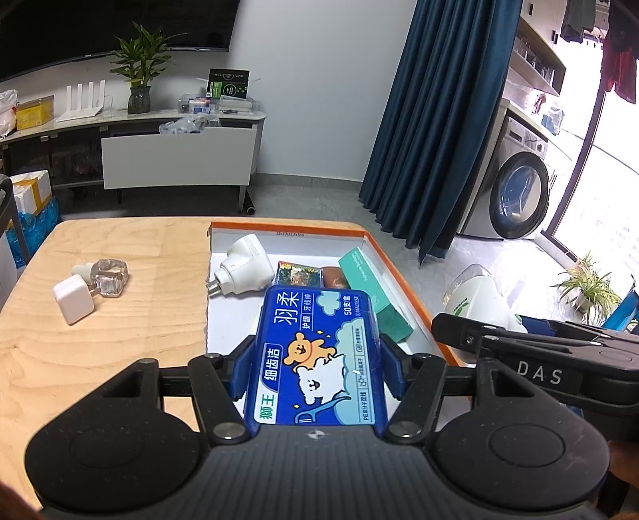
The orange-rimmed box @ column 393, row 275 and point column 191, row 195 are 50.0 inches apart.
The real-world distance between the table @ column 120, row 320 and the blue floss-pick case @ column 318, row 356 is approximately 10.1 inches.
By my estimate, the table @ column 120, row 320 is 10.6 inches from the camera.
distance from point column 353, row 65 to point column 345, row 269 is roughly 57.5 inches
The distance separating point column 275, row 107 and point column 112, row 75 is roughly 34.7 inches.
The orange-rimmed box @ column 393, row 275 lies at roughly 14.8 inches from the camera.
For point column 526, row 119 versus point column 345, row 269, the deeper object is point column 526, row 119.
